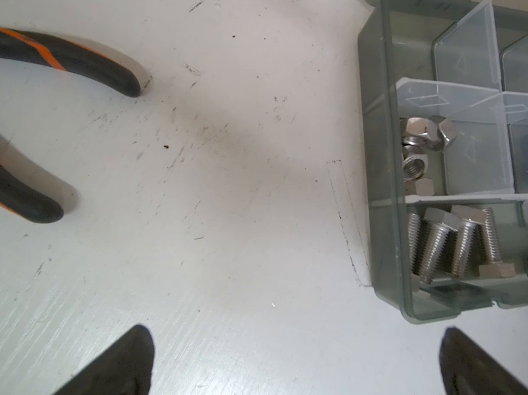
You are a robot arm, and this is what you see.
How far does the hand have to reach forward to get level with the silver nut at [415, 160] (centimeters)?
13.3

